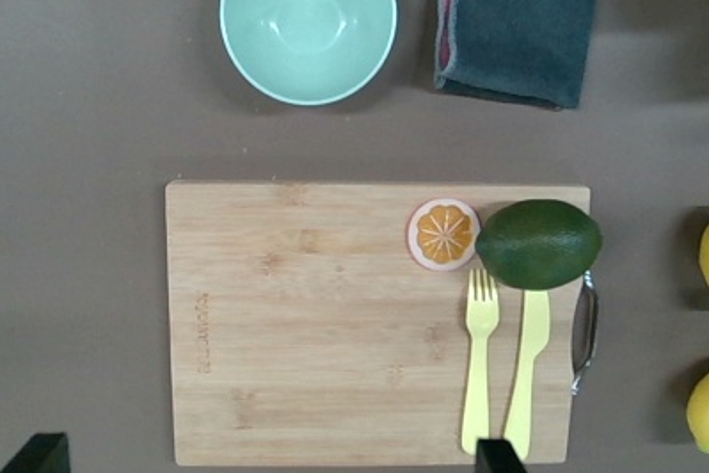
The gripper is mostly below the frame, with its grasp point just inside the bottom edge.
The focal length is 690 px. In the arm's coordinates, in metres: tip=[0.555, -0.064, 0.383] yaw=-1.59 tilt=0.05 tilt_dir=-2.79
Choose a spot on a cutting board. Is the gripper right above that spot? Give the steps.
Cutting board: pixel (322, 347)
Spot straight below the gripper: (296, 202)
Gap right in the image ≈ 0.019 m
Gap up in the image ≈ -0.120 m
Image right, in the arm's axes = (cos(yaw), sin(yaw)) = (cos(-1.59), sin(-1.59)) = (-0.019, -1.000)
Image up, in the arm's axes = (-sin(yaw), cos(yaw)) = (1.000, -0.019)
Move = gap right × image right + gap up × image up = 0.019 × (-0.019, -1.000) + (-0.120) × (1.000, -0.019) = (-0.120, -0.017) m
New position = tip + move = (0.555, -0.064) + (-0.120, -0.017) = (0.435, -0.081) m
Length of the move = √((-0.120)² + (-0.017)²) = 0.121 m
Lined up (within 0.02 m)? 0.121 ≥ 0.02, so no
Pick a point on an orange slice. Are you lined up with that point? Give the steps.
Orange slice: pixel (445, 226)
Spot straight below the gripper: (296, 202)
Gap right in the image ≈ 0.115 m
Gap up in the image ≈ -0.021 m
Image right, in the arm's axes = (cos(yaw), sin(yaw)) = (cos(-1.59), sin(-1.59)) = (-0.019, -1.000)
Image up, in the arm's axes = (-sin(yaw), cos(yaw)) = (1.000, -0.019)
Move = gap right × image right + gap up × image up = 0.115 × (-0.019, -1.000) + (-0.021) × (1.000, -0.019) = (-0.023, -0.115) m
New position = tip + move = (0.555, -0.064) + (-0.023, -0.115) = (0.532, -0.179) m
Length of the move = √((-0.023)² + (-0.115)²) = 0.117 m
Lined up (within 0.02 m)? 0.117 ≥ 0.02, so no
